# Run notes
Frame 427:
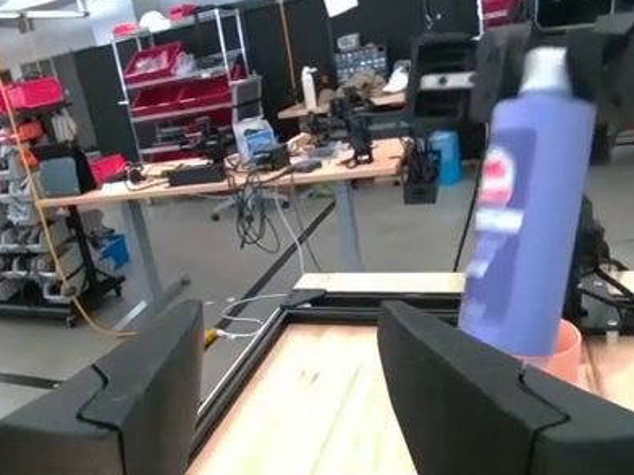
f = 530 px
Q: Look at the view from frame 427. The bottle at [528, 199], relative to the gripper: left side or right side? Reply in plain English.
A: Measured against the claw, the bottle at [528, 199] lies right.
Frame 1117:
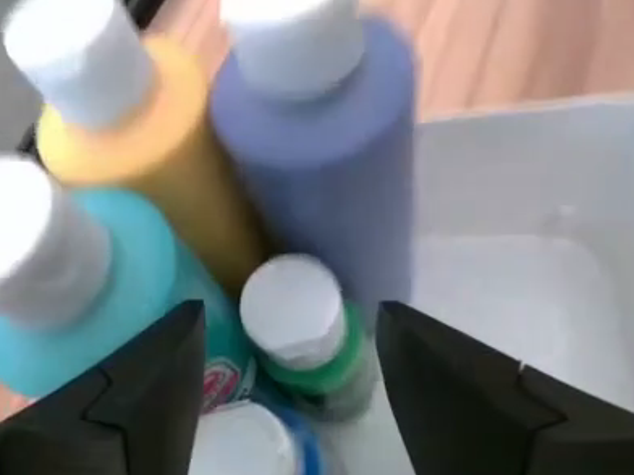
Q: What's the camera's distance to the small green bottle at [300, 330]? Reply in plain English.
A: The distance between the camera and the small green bottle at [300, 330] comes out to 0.129 m.
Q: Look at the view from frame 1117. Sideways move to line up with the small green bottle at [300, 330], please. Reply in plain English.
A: Lining my fingers up with the small green bottle at [300, 330] takes a sideways move of 0.003 m to the right.
